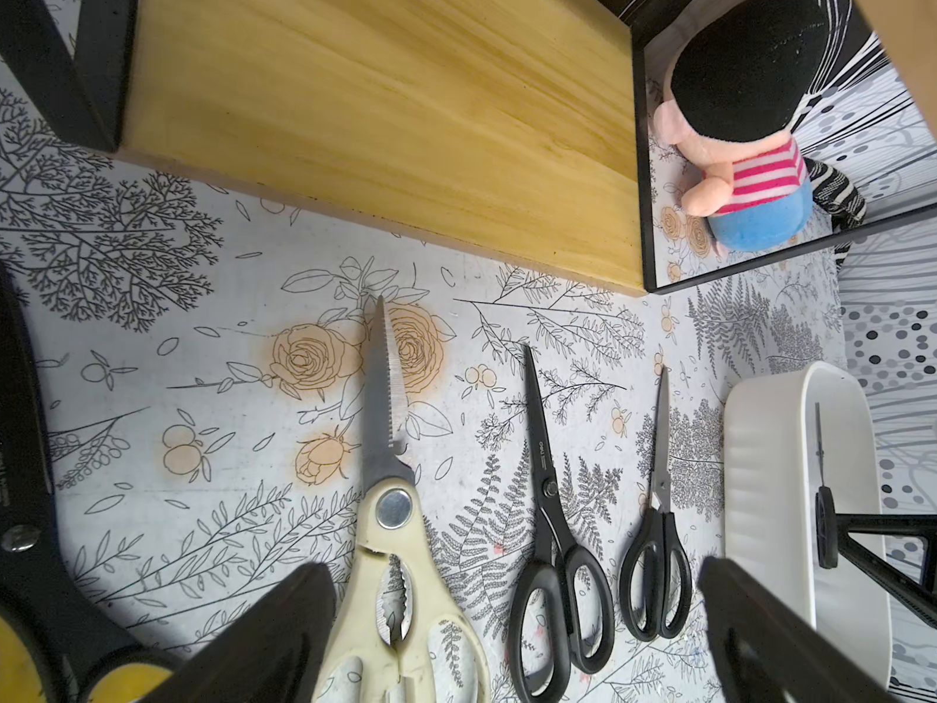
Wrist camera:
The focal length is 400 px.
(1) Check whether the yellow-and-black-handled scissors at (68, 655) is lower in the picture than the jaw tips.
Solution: yes
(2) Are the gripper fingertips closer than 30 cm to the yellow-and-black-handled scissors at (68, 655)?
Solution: yes
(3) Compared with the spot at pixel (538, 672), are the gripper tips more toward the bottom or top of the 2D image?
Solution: top
